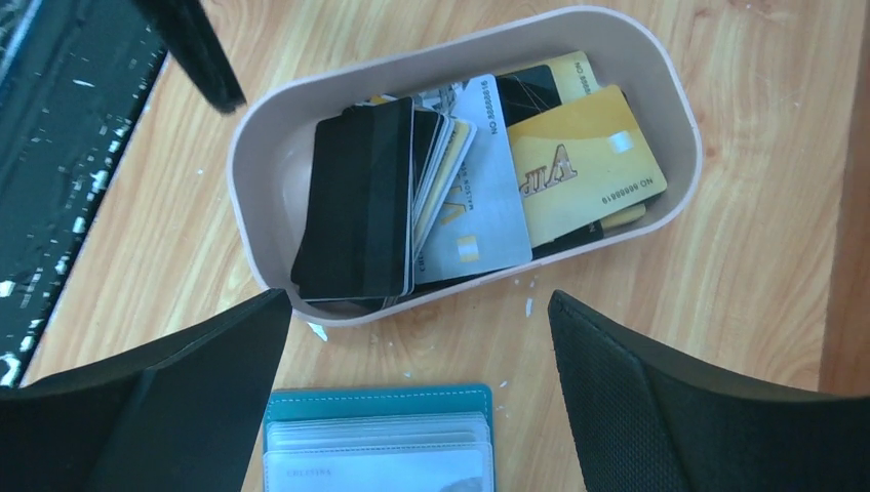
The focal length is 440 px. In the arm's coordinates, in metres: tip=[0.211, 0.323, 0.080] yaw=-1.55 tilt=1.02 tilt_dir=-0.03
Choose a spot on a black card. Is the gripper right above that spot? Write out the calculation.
Black card: pixel (352, 265)
Spot straight below the gripper: (411, 302)
Error right in the picture: about -0.024 m
Error up in the picture: about 0.015 m
Picture right, in the arm's axes = (cos(yaw), sin(yaw)) = (cos(-1.55), sin(-1.55)) = (0.021, -1.000)
Picture up, in the arm's axes = (-sin(yaw), cos(yaw)) = (1.000, 0.021)
Move = error right * picture right + error up * picture up = -0.024 * (0.021, -1.000) + 0.015 * (1.000, 0.021) = (0.014, 0.024) m
Target = tip + move = (0.211, 0.323) + (0.014, 0.024) = (0.225, 0.347) m
Distance to move = sqrt(0.014^2 + 0.024^2) = 0.028 m
Lined up (within 0.02 m)? 0.028 >= 0.02, so no
